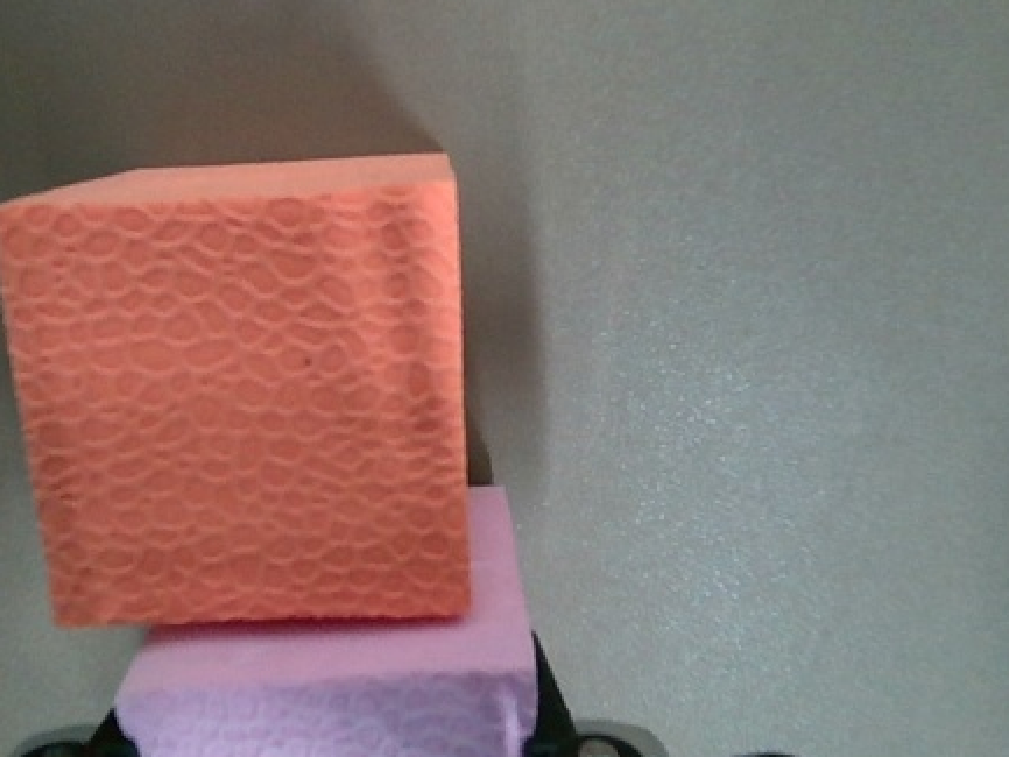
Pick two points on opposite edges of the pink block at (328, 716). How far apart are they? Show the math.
Physical size ≈ 5.4 cm
Endpoints: (140, 749), (534, 681)
Apparent size = √((534 - 140)² + (749 - 681)²) = 400 px
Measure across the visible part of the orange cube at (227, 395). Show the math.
Physical size ≈ 5.8 cm
Endpoints: (19, 407), (459, 383)
Apparent size = √((459 - 19)² + (407 - 383)²) = 441 px
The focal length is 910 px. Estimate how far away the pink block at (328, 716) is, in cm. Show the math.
Distance from the camera = focal length × physical size / apparent size = 910 × 5.4 / 400 = 12.3 cm
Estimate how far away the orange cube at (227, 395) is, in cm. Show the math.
Distance from the camera = focal length × physical size / apparent size = 910 × 5.8 / 441 = 12.0 cm
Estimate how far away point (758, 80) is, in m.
0.164
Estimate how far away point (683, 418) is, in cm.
17.9
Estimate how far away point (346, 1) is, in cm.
16.3
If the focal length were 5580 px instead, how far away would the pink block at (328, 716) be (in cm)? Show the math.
Distance from the camera = focal length × physical size / apparent size = 5580 × 5.4 / 400 = 75.3 cm
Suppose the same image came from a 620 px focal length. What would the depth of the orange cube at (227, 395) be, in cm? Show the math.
Distance from the camera = focal length × physical size / apparent size = 620 × 5.8 / 441 = 8.2 cm
